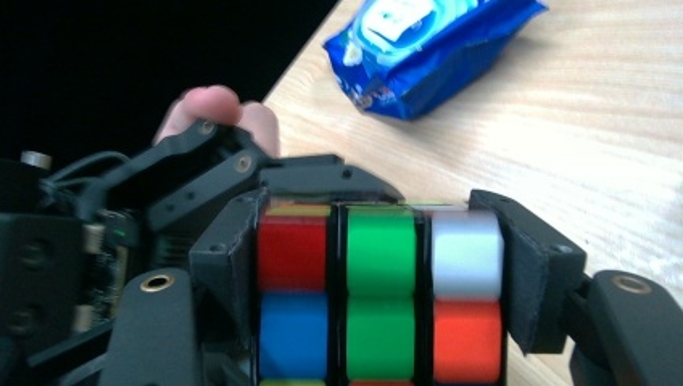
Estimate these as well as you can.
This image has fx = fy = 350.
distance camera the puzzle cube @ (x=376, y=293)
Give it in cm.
Estimated at 8.0 cm.
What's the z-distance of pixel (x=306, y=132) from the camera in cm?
Approximately 38.5 cm.
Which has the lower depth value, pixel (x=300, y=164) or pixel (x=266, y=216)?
Pixel (x=266, y=216) is closest.
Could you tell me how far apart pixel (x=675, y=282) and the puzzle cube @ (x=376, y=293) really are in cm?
About 14.7 cm, straight-line.
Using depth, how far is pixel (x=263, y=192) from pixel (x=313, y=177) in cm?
Roughly 1.7 cm in a straight line.
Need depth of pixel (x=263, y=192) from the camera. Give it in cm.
Looks like 11.7 cm.
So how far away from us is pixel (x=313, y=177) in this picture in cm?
Roughly 11.9 cm.
